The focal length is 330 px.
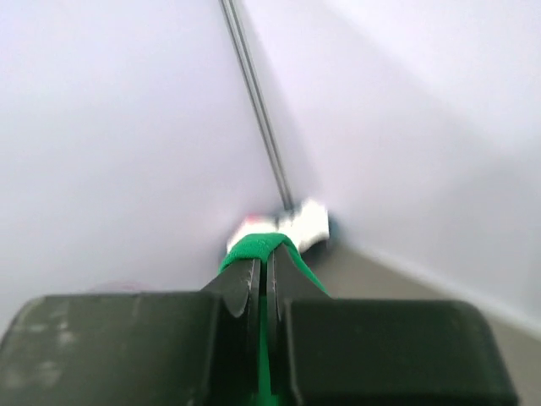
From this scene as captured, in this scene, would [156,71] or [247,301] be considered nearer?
[247,301]

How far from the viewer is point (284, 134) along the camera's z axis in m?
1.001

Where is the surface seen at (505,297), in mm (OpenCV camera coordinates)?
(502, 203, 704)

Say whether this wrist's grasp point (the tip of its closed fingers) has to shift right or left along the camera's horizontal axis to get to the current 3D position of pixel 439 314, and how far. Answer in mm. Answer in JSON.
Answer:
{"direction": "right", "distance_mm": 20}

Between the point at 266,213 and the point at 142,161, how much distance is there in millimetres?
460

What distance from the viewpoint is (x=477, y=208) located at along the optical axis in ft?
2.129

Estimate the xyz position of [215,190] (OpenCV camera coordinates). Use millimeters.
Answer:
(-167, -35, 977)

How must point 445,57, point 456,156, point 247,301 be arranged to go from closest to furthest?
point 247,301 < point 445,57 < point 456,156

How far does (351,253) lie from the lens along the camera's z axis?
3.412 feet

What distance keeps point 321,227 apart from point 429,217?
1.193ft

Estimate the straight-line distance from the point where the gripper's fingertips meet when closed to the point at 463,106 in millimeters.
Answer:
569

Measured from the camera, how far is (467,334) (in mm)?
32

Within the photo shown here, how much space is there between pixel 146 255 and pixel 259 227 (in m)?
0.377

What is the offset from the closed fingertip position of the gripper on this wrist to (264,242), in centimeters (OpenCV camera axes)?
(0.0, -0.2, -1.6)

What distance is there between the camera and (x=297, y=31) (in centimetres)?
75.5

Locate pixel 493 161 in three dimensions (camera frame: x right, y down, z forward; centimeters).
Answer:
(39.1, -7.3, 57.9)

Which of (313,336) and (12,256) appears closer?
(313,336)

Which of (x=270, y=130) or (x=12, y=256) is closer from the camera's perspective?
(x=12, y=256)

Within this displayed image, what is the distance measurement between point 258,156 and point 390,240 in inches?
18.25

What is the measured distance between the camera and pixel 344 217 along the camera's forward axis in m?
0.989

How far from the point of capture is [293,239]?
3.369ft

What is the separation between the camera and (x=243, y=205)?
3.472ft

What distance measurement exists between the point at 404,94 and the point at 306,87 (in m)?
0.265

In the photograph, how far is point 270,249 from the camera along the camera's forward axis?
123 mm

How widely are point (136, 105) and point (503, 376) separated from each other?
0.849 meters

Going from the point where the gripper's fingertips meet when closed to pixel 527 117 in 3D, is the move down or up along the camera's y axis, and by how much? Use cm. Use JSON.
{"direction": "up", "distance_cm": 15.0}

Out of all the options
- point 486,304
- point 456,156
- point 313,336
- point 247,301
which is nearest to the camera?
point 313,336
